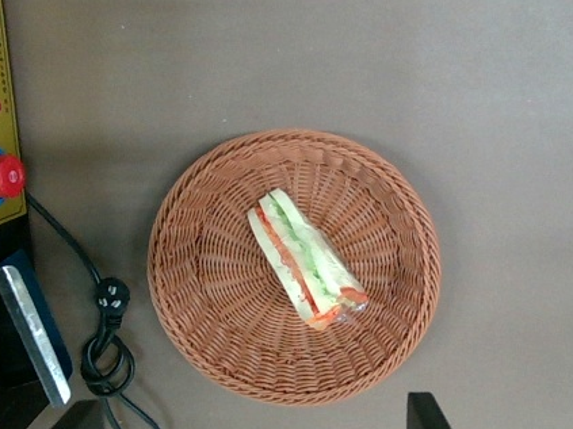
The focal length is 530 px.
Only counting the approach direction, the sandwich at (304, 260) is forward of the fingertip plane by 30.7 centimeters.
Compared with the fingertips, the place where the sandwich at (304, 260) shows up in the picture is higher.
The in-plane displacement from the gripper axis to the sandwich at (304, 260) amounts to 0.9 centimeters to the left and 4.5 centimeters down.
